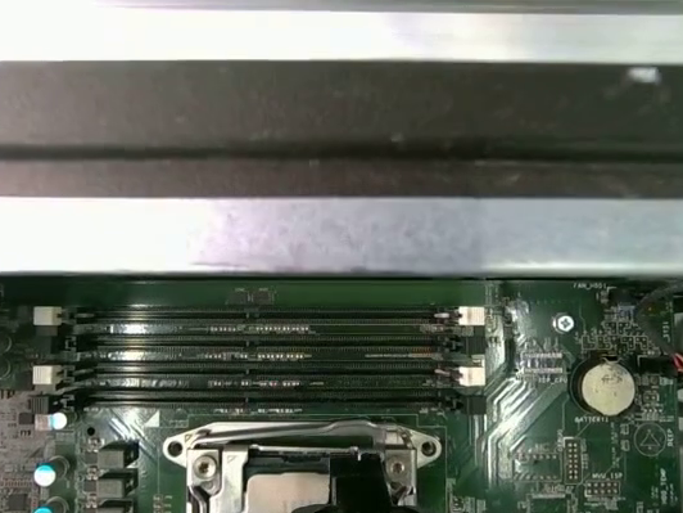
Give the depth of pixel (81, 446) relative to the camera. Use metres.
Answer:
About 0.182 m.
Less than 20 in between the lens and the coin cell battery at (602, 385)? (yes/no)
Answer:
Yes.
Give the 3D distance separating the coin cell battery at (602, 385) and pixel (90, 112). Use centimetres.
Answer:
About 19.5 cm, straight-line.
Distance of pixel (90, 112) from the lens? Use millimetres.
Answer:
It's 43 mm away.
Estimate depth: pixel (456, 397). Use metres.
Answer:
Estimated at 0.178 m.
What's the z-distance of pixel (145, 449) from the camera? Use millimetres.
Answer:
It's roughly 183 mm from the lens.
